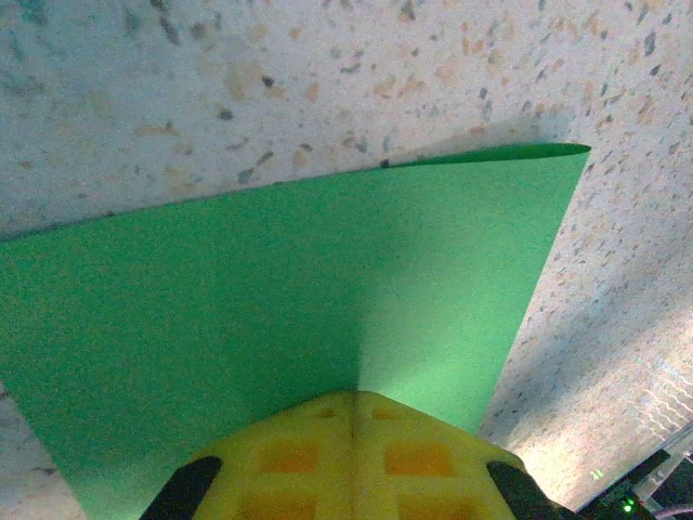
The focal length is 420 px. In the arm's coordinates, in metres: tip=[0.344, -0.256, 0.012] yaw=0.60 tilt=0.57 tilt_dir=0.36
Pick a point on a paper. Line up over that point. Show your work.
Paper: at (271, 293)
Where the gripper would land: (349, 410)
Offset right in the image ≈ -0.015 m
Offset up in the image ≈ 0.040 m
Image right, in the arm's axes = (cos(yaw), sin(yaw)) = (cos(0.60), sin(0.60)) = (0.825, 0.565)
Image up, in the arm's axes = (-sin(yaw), cos(yaw)) = (-0.565, 0.825)
Move = offset right × image right + offset up × image up = -0.015 × (0.825, 0.565) + 0.040 × (-0.565, 0.825) = (-0.035, 0.025) m
Target = tip + move = (0.344, -0.256) + (-0.035, 0.025) = (0.309, -0.231) m
Distance to move = √((-0.035)² + 0.025²) = 0.043 m
Lined up already (within 0.02 m)? 0.043 ≥ 0.02, so no
